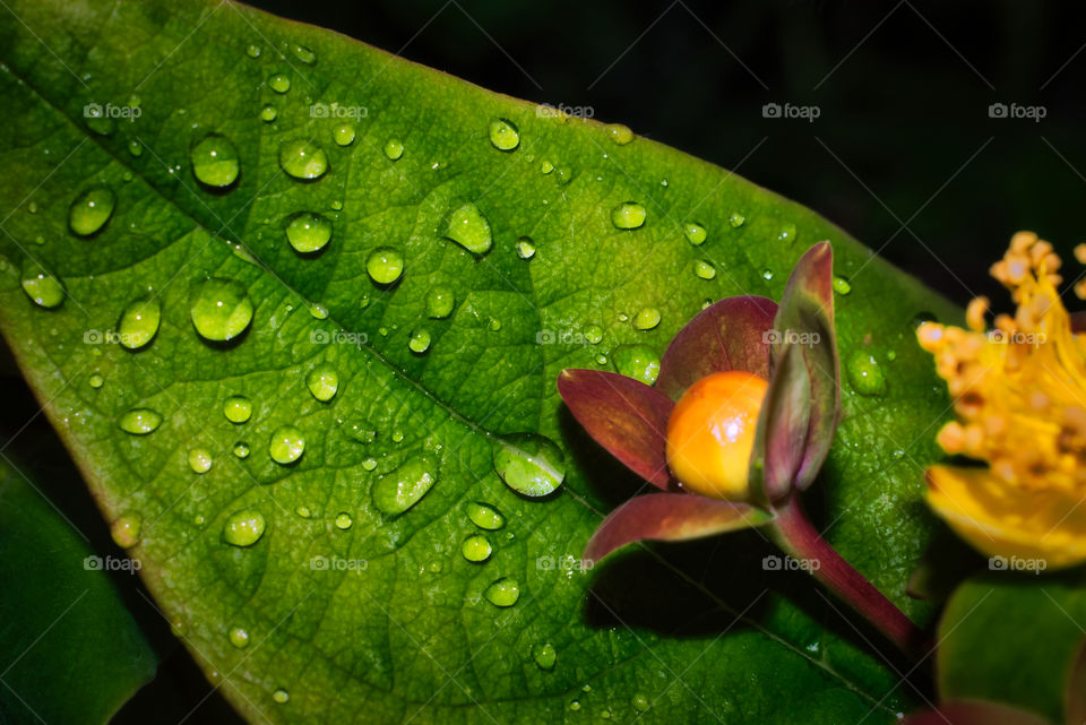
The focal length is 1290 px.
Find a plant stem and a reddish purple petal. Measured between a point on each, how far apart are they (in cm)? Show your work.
Plant stem: pixel (844, 578), depth ≈ 7.8 cm
Reddish purple petal: pixel (815, 348), depth ≈ 7.2 cm
Gap in the image plane ≈ 1.4 cm
Depth gap = 7.8 − 7.2 = 0.6 cm
Total distance = √(gap in the image plane² + depth gap²) = √(1.4² + 0.6²) = 1.5 cm
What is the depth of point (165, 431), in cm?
8.1
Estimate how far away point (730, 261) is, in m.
0.092
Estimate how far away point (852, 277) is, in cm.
9.4
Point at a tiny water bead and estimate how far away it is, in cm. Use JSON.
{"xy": [529, 464], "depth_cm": 8.7}
